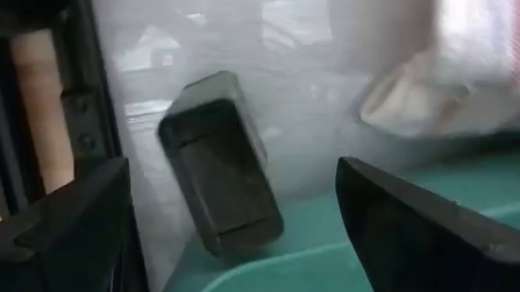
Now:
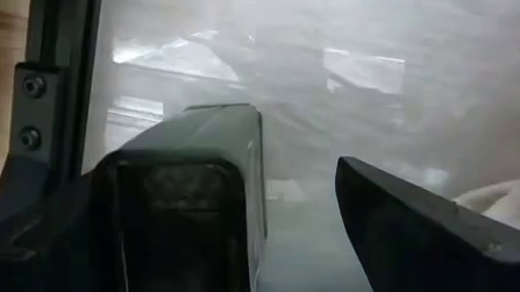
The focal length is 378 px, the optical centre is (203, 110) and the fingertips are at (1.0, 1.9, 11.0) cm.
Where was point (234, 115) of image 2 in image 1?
[217, 79]
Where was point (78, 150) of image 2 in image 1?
[117, 142]
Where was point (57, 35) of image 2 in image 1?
[80, 65]
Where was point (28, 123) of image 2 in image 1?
[82, 132]
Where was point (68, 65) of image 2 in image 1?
[95, 83]
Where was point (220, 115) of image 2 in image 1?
[208, 82]
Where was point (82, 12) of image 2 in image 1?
[91, 43]
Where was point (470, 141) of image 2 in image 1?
[375, 48]
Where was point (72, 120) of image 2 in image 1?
[108, 120]
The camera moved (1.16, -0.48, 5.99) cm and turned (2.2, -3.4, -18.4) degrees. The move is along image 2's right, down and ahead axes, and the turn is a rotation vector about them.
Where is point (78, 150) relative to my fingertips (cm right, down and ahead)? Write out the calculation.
In image 1: (117, 142)
Lens distortion: small
With the camera's turn undone = (117, 142) rotated by (-2.2, 3.4, 18.4) degrees = (132, 131)
Shift in x = 132 - 78 = 54 px
Pixels from centre = 132 - 203 = -71 px
Depth = (focal length * move right - pixels from centre * move ahead) / shift = (378 * 1.16 - (-71) * 5.99) / 54 = (438.48 - (-425.29)) / 54 = 863.77 / 54 = 16.0 cm
Right of the camera = (x - centre x) * depth / focal length = (78 - 203) * 16.0 / 378 = -5.3 cm
Down from the camera = (y - centre y) * depth / focal length = (150 - 110) * 16.0 / 378 = 1.7 cm
From the fingertips = (right, down, depth) - fingertips = (-5.3, 1.7, 16.0) - (1.0, 1.9, 11.0) = (-6.3, -0.2, 5.0) cm
Would closing now pinch that exact spot? no
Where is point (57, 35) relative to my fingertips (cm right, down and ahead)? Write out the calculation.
In image 1: (80, 65)
Lens distortion: small
With the camera's turn undone = (80, 65) rotated by (-2.2, 3.4, 18.4) degrees = (122, 48)
Shift in x = 122 - 57 = 65 px
Pixels from centre = 122 - 203 = -81 px
Depth = (focal length * move right - pixels from centre * move ahead) / shift = (378 * 1.16 - (-81) * 5.99) / 65 = (438.48 - (-485.19)) / 65 = 923.67 / 65 = 14.2 cm
Right of the camera = (x - centre x) * depth / focal length = (57 - 203) * 14.2 / 378 = -5.5 cm
Down from the camera = (y - centre y) * depth / focal length = (35 - 110) * 14.2 / 378 = -2.8 cm
From the fingertips = (right, down, depth) - fingertips = (-5.5, -2.8, 14.2) - (1.0, 1.9, 11.0) = (-6.5, -4.7, 3.2) cm
Would closing now pinch that exact spot? no
